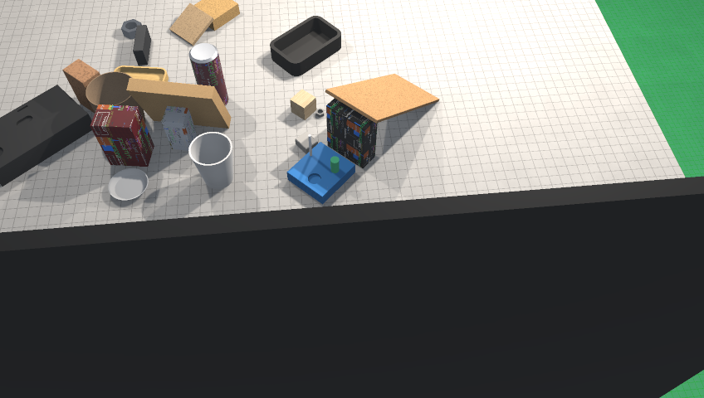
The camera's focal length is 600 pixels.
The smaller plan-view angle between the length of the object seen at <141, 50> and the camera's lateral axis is 85°.
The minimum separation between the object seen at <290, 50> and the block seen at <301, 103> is 0.07 m.
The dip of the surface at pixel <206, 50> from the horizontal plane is 0°.
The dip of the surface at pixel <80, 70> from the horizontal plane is 0°.
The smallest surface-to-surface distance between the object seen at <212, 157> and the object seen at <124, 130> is 0.10 m.
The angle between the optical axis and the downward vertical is 34°.
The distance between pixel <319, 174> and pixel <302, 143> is 0.08 m.
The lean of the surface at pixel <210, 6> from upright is 90°.
